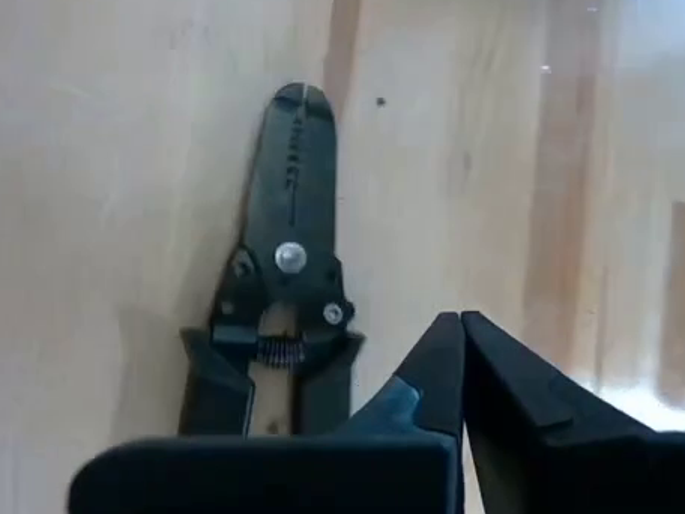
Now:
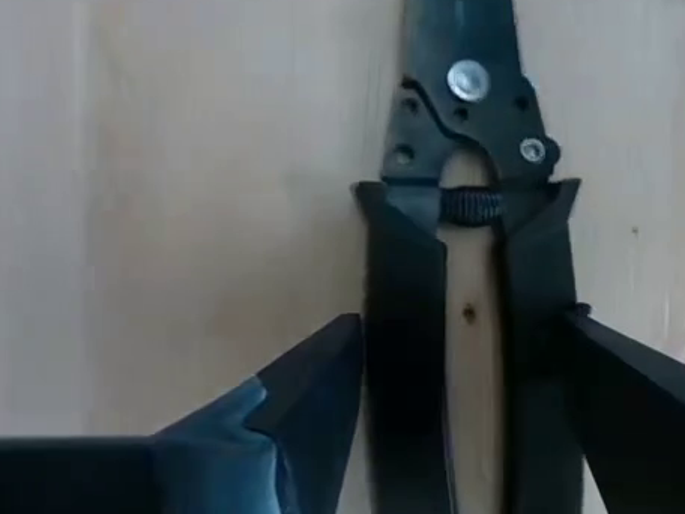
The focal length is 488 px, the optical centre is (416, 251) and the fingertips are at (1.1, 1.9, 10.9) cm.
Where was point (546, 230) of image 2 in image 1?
[333, 376]
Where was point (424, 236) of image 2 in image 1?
[240, 376]
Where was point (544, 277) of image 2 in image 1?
[333, 408]
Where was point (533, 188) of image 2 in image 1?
[330, 339]
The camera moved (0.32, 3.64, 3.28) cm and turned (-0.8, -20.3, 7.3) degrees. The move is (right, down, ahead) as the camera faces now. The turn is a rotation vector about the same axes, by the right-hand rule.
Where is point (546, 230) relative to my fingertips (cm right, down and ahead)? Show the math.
Same point in image 1: (333, 376)
Lens distortion: small
Corrected for the turn = (333, 376) rotated by (0.8, 20.3, -7.3) degrees = (524, 368)
Shift in y = 368 - 230 = 138 px
Pixels from centre = 368 - 251 = 117 px
Depth = (focal length * move down - pixels from centre * move ahead) / shift = (488 * 3.64 - 117 * 3.28) / 138 = (1776.32 - 383.76) / 138 = 1392.56 / 138 = 10.1 cm
Right of the camera = (x - centre x) * depth / focal length = (546 - 416) * 10.1 / 488 = 2.7 cm
Down from the camera = (y - centre y) * depth / focal length = (230 - 251) * 10.1 / 488 = -0.4 cm
Offset = (right, down, depth) - fingertips = (2.7, -0.4, 10.1) - (1.1, 1.9, 10.9) = (1.6, -2.3, -0.8) cm
Would the fingertips close on that exact spot? no
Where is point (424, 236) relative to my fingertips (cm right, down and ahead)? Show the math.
Same point in image 1: (240, 376)
Lens distortion: small
Corrected for the turn = (240, 376) rotated by (0.8, 20.3, -7.3) degrees = (435, 372)
Shift in y = 372 - 236 = 136 px
Pixels from centre = 372 - 251 = 121 px
Depth = (focal length * move down - pixels from centre * move ahead) / shift = (488 * 3.64 - 121 * 3.28) / 136 = (1776.32 - 396.88) / 136 = 1379.44 / 136 = 10.1 cm
Right of the camera = (x - centre x) * depth / focal length = (424 - 416) * 10.1 / 488 = 0.2 cm
Down from the camera = (y - centre y) * depth / focal length = (236 - 251) * 10.1 / 488 = -0.3 cm
Offset = (right, down, depth) - fingertips = (0.2, -0.3, 10.1) - (1.1, 1.9, 10.9) = (-0.9, -2.2, -0.8) cm
Would the fingertips close on that exact spot? no
